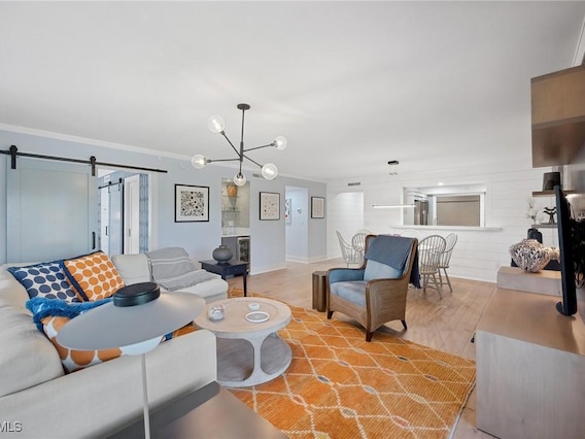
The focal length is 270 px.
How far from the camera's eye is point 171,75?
202 centimetres

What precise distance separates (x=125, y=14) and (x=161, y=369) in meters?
1.77

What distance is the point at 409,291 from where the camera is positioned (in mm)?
4657

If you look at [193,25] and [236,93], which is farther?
[236,93]

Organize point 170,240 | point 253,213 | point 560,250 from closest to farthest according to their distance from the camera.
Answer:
1. point 560,250
2. point 170,240
3. point 253,213

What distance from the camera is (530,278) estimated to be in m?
2.31

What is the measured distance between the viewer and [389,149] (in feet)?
14.3

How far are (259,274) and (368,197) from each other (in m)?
3.42

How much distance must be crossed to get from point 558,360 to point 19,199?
4935mm

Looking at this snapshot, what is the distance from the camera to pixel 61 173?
3.39 metres

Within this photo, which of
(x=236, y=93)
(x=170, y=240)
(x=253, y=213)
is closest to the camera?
(x=236, y=93)

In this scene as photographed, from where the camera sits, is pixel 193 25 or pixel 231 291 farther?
pixel 231 291

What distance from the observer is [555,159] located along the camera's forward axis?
6.74 ft

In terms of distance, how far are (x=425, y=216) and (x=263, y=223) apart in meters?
3.89

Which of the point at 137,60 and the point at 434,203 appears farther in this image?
the point at 434,203

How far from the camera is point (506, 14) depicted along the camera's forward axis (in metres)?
1.50

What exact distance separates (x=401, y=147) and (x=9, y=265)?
516 cm

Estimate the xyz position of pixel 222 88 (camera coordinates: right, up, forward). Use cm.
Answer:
(-58, 108, 222)

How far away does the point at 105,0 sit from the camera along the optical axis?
51.9 inches

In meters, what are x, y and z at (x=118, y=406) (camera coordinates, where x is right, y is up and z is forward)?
(-0.63, -0.68, 0.96)

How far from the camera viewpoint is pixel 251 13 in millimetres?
1428

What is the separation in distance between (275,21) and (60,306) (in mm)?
1761

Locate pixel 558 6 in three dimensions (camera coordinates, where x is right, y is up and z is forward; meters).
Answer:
(1.35, 1.08, 1.45)
